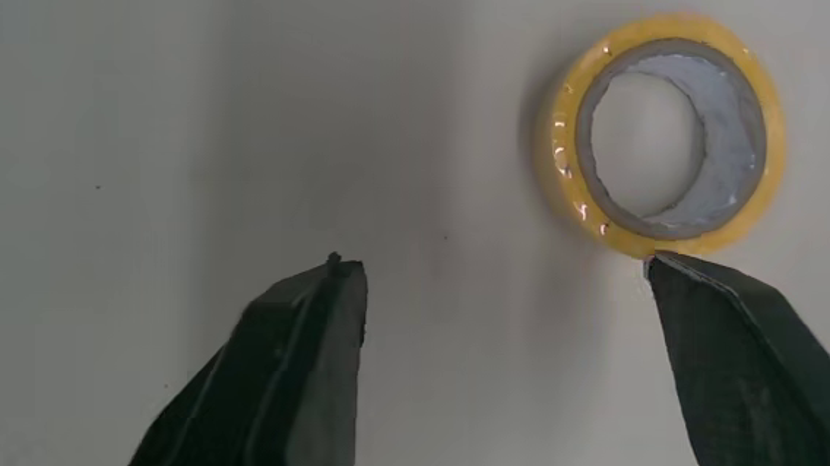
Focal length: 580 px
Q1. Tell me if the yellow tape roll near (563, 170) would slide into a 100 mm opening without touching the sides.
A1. yes

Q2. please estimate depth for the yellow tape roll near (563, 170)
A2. around 100 mm

